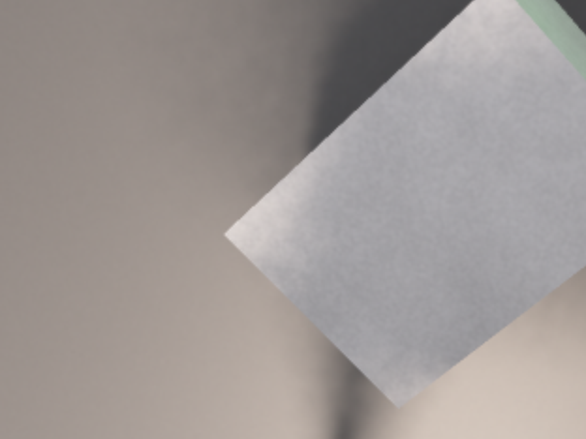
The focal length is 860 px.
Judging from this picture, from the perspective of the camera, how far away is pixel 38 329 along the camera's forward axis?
183mm

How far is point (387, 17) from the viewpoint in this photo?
13.8cm

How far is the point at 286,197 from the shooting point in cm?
11.7

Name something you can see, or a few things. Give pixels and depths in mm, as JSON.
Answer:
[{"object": "block", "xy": [462, 190], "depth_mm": 109}]

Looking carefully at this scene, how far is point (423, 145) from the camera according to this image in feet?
0.355

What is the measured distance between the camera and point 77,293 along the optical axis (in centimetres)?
17.7

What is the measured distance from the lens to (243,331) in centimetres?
16.8
